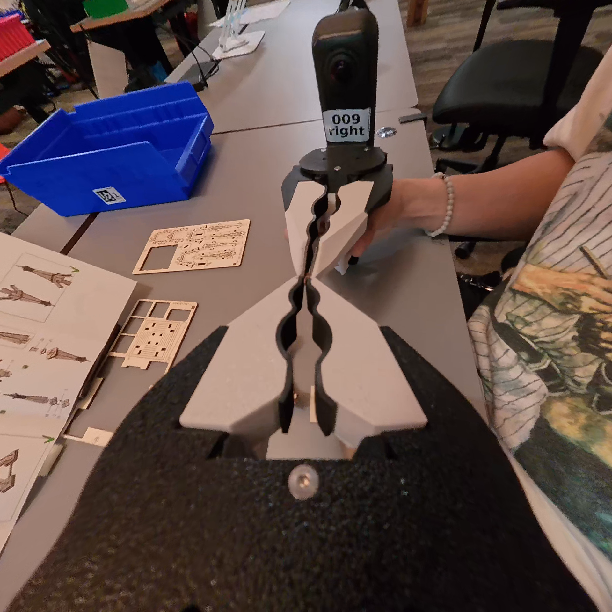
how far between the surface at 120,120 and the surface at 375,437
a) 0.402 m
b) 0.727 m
b)
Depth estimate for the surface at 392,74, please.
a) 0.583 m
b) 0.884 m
a)
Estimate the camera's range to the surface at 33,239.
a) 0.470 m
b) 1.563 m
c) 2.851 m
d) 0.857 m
a)
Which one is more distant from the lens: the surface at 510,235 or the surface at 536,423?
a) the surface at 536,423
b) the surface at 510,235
b)
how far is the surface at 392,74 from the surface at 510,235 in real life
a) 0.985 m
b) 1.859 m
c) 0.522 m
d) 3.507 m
c)
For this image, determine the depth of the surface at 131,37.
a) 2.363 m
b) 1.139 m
a)
